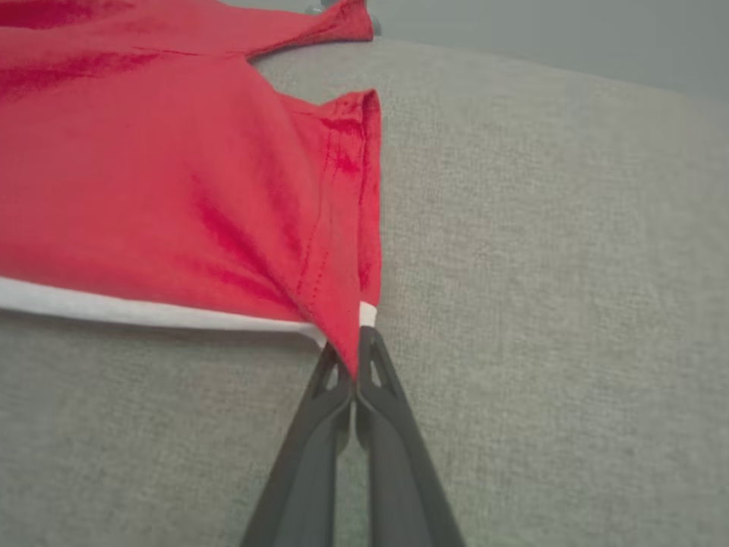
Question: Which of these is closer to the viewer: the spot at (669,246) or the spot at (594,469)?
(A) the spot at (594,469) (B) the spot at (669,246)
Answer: A

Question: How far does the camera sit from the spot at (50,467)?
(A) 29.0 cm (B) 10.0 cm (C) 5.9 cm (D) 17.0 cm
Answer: B

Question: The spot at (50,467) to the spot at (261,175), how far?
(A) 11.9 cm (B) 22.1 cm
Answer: A

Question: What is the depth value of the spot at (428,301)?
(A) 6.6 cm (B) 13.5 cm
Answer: B

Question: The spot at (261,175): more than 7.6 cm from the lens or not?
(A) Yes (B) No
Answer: A

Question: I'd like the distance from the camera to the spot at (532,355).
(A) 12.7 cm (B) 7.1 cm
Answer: A

